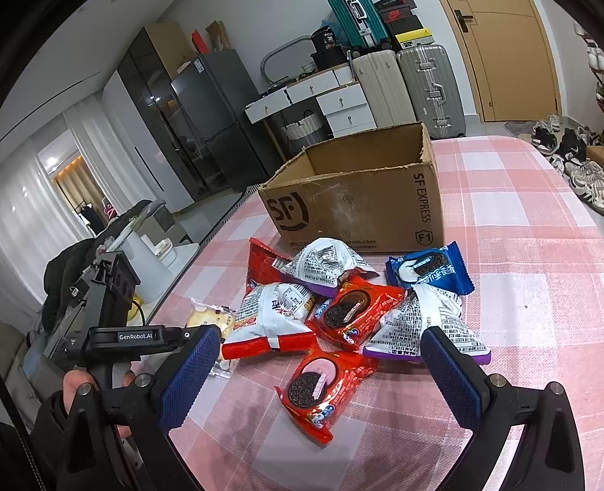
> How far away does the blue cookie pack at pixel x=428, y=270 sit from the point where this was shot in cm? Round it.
It's roughly 21cm from the lens.
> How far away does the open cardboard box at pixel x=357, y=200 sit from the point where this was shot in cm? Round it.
It's roughly 26cm from the lens.
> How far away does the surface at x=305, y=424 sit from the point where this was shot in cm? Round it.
It's roughly 16cm from the lens.
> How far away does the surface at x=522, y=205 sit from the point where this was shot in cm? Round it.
It's roughly 24cm from the lens.
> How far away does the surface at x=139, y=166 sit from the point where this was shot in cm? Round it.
It's roughly 323cm from the lens.
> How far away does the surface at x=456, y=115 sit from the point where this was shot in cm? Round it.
It's roughly 149cm from the lens.
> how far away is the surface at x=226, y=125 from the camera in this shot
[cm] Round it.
Roughly 236cm.
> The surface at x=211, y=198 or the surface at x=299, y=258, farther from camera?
I'd go with the surface at x=211, y=198.
